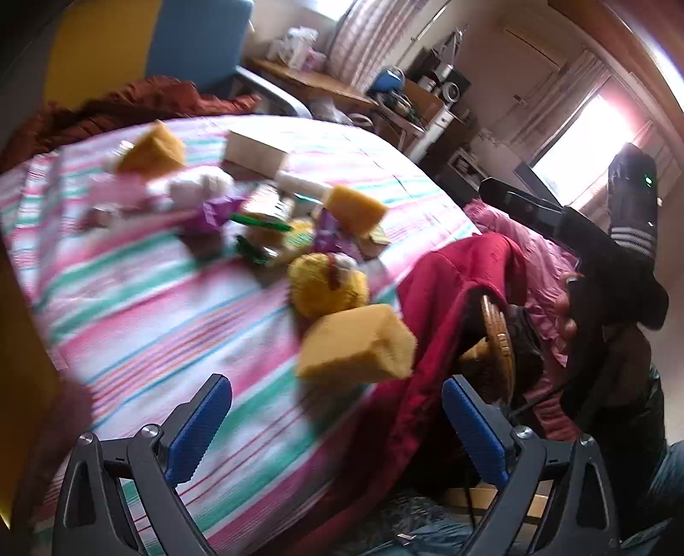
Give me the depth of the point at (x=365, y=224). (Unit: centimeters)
about 27.0 centimeters

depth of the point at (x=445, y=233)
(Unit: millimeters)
about 511 millimeters

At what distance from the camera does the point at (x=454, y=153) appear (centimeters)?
about 236.9 centimeters

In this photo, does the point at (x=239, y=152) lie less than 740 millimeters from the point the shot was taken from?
yes

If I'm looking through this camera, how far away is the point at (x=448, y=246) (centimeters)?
about 34.2 centimeters

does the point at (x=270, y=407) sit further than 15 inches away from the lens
no

